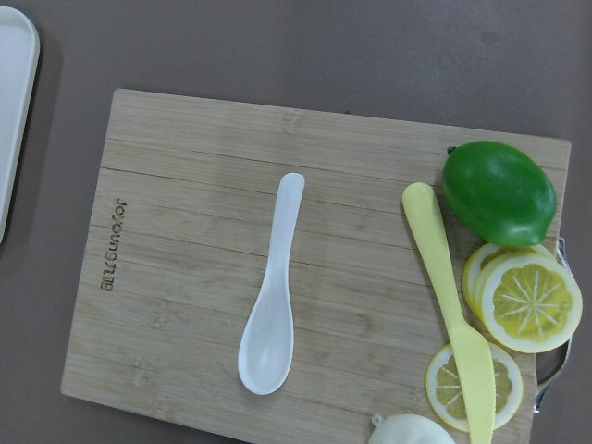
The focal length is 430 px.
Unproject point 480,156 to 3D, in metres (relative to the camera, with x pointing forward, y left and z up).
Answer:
(0.249, -0.107, 0.037)

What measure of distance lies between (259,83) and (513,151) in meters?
0.189

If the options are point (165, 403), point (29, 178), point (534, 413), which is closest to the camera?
point (534, 413)

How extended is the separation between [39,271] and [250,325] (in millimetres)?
192

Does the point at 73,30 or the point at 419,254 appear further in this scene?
the point at 73,30

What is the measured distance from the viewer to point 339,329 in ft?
0.969

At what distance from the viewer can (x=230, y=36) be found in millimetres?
340

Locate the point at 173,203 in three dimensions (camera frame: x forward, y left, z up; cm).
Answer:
(32.3, 9.3, 1.3)

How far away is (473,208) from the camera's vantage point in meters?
0.250

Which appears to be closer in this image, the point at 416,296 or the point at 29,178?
the point at 416,296

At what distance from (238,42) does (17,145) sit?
0.667ft

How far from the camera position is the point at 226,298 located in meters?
0.310

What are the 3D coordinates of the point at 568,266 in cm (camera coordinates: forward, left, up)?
(28.0, -17.8, -3.0)

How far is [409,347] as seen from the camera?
286 millimetres

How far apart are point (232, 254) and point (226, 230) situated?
1.8 cm

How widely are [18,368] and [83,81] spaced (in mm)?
244

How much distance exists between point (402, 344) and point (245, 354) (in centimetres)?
10.6

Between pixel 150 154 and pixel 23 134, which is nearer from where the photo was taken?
pixel 150 154

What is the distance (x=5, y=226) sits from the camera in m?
0.357

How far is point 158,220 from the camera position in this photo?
0.324 meters

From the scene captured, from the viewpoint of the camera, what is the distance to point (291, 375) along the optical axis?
0.299 meters

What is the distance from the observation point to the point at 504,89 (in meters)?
0.300

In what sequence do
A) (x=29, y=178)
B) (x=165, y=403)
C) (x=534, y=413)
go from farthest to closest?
(x=29, y=178)
(x=165, y=403)
(x=534, y=413)
